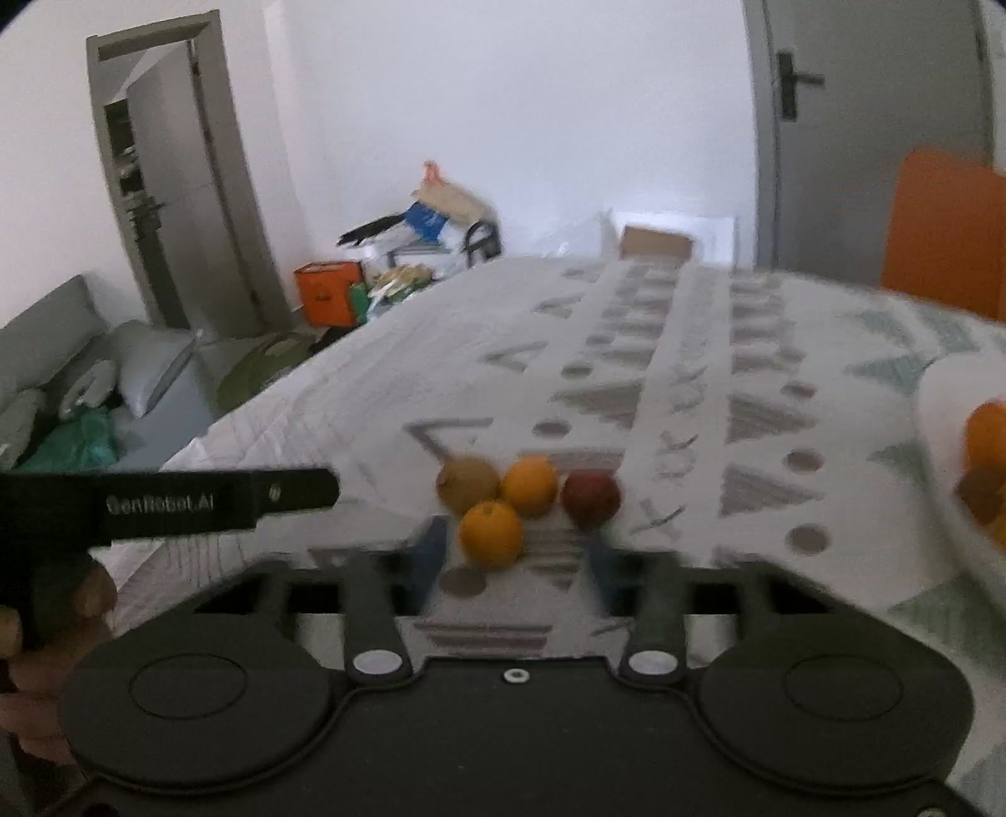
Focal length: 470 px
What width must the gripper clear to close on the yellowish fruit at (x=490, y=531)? The yellowish fruit at (x=490, y=531) is approximately 0.9 inches in width.
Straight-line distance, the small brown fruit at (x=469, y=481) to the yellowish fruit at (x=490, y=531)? Straight-line distance, the small brown fruit at (x=469, y=481) to the yellowish fruit at (x=490, y=531): 1.1 inches.
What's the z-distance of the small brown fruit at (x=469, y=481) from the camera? The small brown fruit at (x=469, y=481) appears at a camera distance of 7.5 inches.
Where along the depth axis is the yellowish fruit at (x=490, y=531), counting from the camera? The camera is separated from the yellowish fruit at (x=490, y=531) by 6.6 inches.
